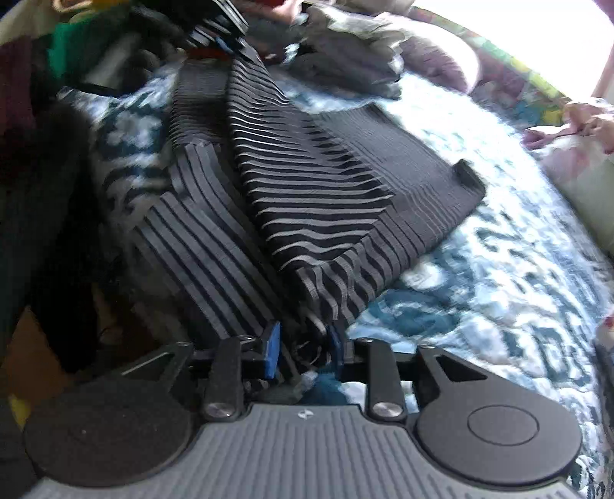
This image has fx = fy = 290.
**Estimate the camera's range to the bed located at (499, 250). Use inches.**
Roughly 11.7 inches

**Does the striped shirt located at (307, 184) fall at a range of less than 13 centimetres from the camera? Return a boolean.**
False

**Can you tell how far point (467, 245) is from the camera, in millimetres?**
Roughly 282 millimetres

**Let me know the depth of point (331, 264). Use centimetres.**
Roughly 18.1 centimetres

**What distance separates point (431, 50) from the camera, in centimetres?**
Roughly 96.4 centimetres

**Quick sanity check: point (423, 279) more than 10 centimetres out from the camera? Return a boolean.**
True

